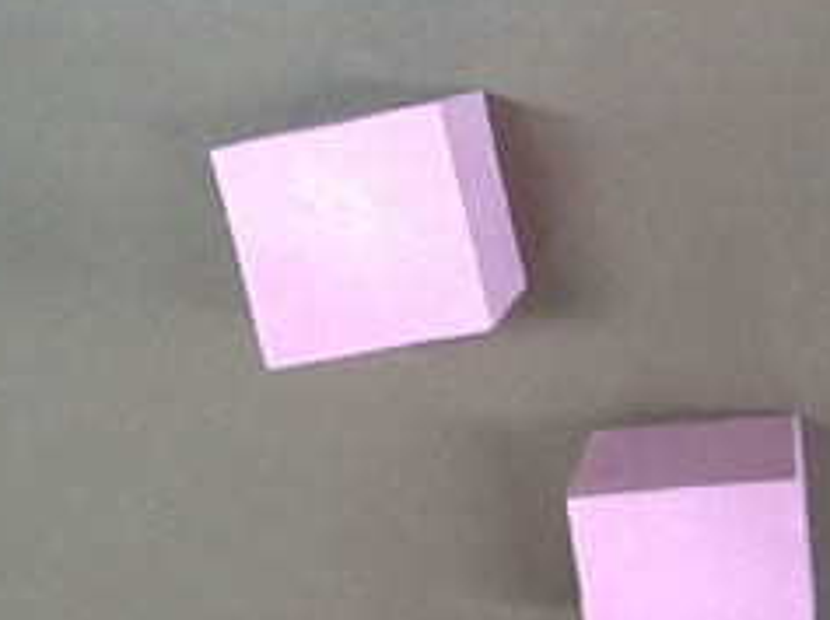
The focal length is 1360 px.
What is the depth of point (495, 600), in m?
0.44
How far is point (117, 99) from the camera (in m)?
0.41
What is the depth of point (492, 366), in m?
0.42
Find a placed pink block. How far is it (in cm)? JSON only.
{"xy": [688, 513], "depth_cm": 36.0}
